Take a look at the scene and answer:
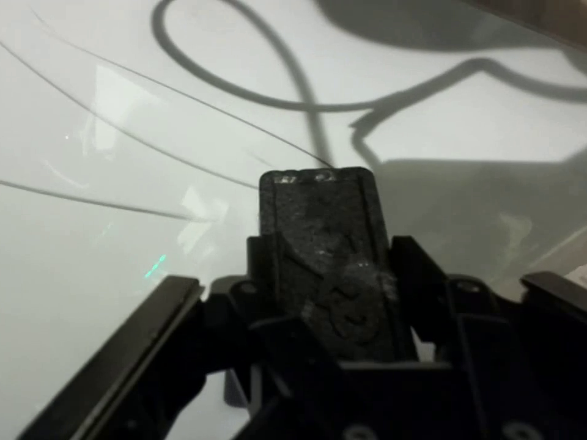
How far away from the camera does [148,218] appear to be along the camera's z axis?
0.449 meters

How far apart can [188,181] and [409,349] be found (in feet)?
1.154

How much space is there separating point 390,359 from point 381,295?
20mm

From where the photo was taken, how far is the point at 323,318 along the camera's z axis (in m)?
0.146

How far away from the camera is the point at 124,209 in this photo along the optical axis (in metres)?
0.441

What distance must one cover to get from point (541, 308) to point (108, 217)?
0.405 metres

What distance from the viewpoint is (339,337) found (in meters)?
0.143

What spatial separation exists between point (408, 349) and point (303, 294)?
0.120 ft

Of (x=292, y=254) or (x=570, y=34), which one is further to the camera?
(x=570, y=34)

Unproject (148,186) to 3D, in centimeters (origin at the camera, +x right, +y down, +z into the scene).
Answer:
(-14.7, -3.4, 44.4)

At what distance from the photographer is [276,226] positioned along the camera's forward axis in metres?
0.166

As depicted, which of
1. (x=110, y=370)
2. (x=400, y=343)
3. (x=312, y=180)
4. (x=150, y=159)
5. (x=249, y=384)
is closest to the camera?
(x=110, y=370)

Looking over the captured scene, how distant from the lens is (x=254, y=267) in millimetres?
138

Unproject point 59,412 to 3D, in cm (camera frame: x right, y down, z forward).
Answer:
(-4.2, 3.5, 7.7)

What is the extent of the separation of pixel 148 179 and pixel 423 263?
0.354 meters

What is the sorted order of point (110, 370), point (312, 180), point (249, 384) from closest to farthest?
1. point (110, 370)
2. point (249, 384)
3. point (312, 180)

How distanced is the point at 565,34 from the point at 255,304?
502 mm

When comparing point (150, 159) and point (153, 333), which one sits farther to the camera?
point (150, 159)

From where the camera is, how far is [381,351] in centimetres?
14.1

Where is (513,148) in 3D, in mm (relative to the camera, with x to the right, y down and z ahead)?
(248, -82, 535)

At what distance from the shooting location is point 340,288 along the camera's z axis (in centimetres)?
15.2

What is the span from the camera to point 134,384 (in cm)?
8.5
